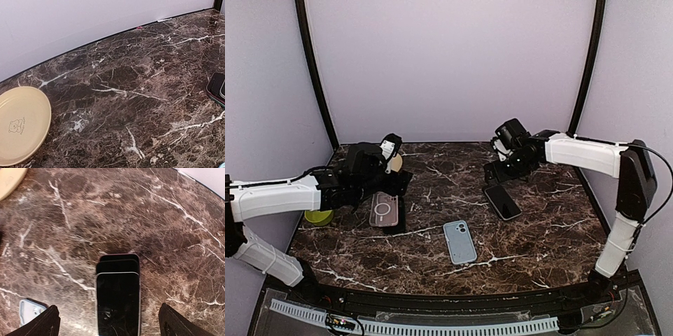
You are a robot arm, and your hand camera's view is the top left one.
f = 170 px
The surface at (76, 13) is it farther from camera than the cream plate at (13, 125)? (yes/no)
yes

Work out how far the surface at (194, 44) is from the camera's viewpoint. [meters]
About 0.471m from the camera.

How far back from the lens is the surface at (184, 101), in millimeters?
I'd say 347mm.

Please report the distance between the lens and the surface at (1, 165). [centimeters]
It's about 25.7cm away.

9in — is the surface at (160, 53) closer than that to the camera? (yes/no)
no

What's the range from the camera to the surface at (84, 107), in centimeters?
About 36.3cm from the camera.

